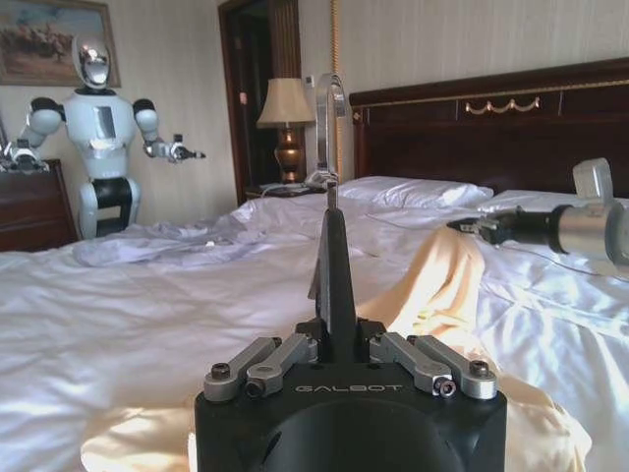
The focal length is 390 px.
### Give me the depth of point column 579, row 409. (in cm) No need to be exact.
55 cm.

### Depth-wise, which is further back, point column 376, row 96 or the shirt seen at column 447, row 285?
Point column 376, row 96.

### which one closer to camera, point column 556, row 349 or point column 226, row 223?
Point column 556, row 349.

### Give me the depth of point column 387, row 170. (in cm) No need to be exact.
242 cm.

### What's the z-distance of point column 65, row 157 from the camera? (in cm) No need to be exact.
300 cm.

